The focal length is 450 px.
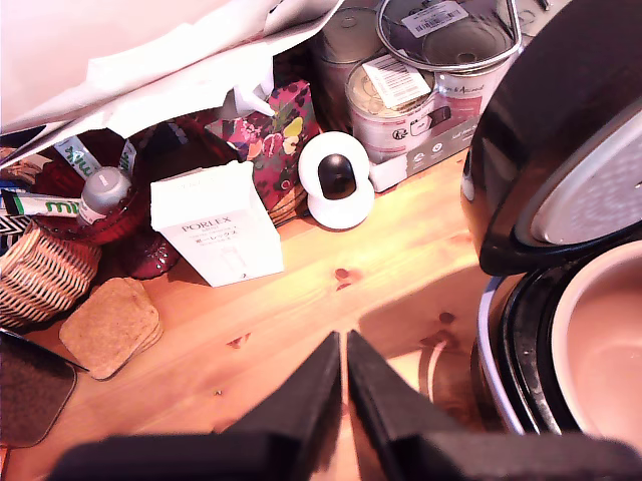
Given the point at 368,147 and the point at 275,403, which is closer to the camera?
the point at 275,403

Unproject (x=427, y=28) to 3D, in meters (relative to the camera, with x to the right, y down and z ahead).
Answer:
(0.132, -0.270, 0.585)

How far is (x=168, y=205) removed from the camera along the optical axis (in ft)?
1.549

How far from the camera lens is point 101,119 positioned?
0.472 meters

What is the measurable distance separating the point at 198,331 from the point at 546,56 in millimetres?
493

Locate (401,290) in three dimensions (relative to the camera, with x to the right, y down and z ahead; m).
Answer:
(0.094, 0.063, 0.552)

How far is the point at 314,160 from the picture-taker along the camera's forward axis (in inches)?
20.96

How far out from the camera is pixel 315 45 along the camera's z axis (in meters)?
0.611

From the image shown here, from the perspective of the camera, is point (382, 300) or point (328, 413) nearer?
point (328, 413)

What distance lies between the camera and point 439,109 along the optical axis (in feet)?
1.853

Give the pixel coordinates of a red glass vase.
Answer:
[130, 200]

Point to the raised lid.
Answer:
[562, 131]

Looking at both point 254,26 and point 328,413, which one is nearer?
point 328,413

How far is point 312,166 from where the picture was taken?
0.535m

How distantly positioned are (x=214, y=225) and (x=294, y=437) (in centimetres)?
41.5

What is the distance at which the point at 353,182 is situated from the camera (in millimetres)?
552

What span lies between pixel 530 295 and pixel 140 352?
45.7cm

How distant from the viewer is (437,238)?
1.904 feet

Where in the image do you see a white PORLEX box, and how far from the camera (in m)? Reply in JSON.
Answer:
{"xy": [215, 225], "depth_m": 0.473}

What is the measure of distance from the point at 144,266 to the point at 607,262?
0.530m
